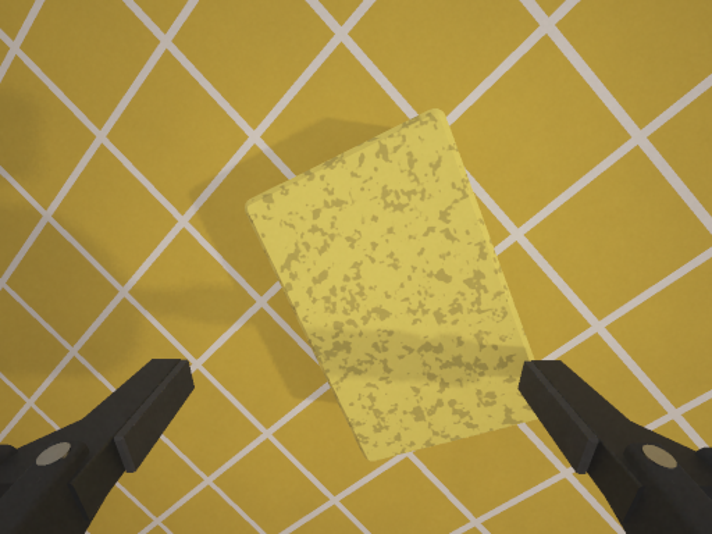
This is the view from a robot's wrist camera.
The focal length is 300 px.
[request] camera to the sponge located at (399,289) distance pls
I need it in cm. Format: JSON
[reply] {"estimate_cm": 9.3}
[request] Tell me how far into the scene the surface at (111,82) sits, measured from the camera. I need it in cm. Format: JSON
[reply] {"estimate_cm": 12.3}
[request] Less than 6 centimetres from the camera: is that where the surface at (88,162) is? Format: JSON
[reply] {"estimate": false}
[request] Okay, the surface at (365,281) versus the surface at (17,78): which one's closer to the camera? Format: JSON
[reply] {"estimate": "surface at (365,281)"}
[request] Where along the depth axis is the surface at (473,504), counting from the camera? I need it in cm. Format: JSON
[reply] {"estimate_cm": 14.2}
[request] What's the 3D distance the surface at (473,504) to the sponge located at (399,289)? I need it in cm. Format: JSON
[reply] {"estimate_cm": 12.5}
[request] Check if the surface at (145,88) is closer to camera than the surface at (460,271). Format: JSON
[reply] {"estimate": false}
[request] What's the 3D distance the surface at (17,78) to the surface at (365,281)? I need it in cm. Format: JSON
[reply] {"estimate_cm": 17.5}
